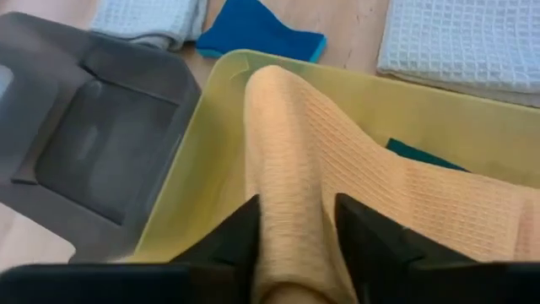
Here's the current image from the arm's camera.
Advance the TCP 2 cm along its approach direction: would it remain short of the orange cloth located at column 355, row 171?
Yes
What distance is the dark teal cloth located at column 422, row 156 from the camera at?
About 20 cm
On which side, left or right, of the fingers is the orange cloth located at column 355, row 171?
Right
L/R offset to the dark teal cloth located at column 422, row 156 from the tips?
Right 10 cm
